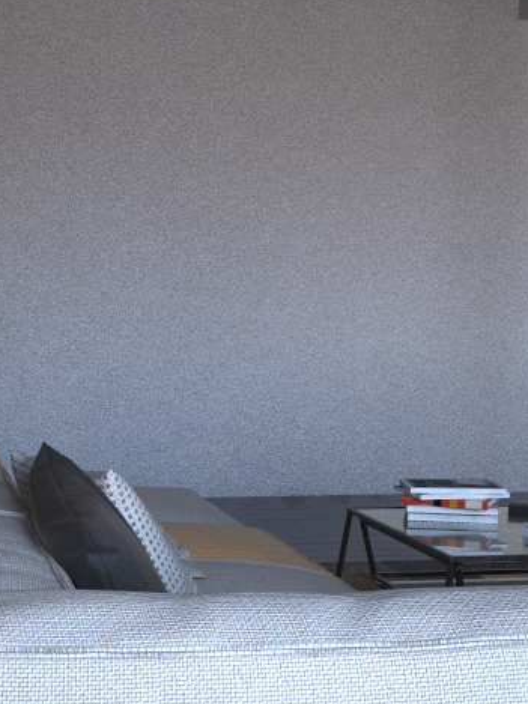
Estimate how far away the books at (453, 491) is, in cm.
382.4
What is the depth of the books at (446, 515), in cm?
383.5
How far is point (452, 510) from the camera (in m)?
3.821
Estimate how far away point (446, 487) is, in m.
3.814
